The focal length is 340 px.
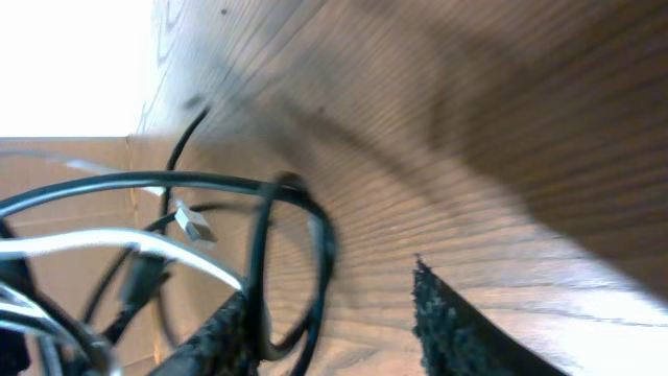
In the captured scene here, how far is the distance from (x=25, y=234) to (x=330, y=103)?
3.083 feet

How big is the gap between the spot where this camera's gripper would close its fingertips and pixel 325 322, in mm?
141

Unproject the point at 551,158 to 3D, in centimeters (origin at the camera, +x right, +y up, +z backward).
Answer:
(7.2, 0.9, -10.9)

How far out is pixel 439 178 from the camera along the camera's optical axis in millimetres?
143

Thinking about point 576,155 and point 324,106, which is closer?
point 576,155

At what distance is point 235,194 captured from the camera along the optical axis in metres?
0.329

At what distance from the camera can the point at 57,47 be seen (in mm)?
608

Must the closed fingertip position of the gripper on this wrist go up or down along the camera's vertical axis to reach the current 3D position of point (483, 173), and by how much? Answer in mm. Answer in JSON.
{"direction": "up", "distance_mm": 40}

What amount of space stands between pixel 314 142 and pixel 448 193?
0.327 feet

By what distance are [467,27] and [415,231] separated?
3.42 inches

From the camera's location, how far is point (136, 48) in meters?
0.660

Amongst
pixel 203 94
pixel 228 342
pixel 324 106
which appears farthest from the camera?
pixel 203 94

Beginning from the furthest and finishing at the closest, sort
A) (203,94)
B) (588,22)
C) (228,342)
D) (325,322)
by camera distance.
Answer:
(203,94), (325,322), (588,22), (228,342)

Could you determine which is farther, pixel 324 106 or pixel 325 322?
pixel 325 322

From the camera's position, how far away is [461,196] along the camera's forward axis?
0.136m

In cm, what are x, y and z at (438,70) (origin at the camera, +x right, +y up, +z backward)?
(4.5, 4.8, -13.9)

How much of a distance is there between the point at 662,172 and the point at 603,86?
28 millimetres

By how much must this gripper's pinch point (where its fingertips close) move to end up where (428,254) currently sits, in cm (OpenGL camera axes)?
(4.4, 0.4, -5.7)

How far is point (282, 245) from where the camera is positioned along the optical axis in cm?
26.2

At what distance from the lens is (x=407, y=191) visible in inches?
6.22

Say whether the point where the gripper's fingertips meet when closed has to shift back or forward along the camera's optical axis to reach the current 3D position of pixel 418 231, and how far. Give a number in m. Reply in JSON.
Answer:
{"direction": "forward", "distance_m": 0.060}

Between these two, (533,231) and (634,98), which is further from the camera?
(533,231)

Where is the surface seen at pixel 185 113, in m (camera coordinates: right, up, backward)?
(-0.192, 0.097, -0.446)

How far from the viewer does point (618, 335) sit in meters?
0.099

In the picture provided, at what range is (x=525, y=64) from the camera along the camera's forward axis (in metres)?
0.112

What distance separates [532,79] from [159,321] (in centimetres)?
89.0

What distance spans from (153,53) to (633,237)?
0.659 meters
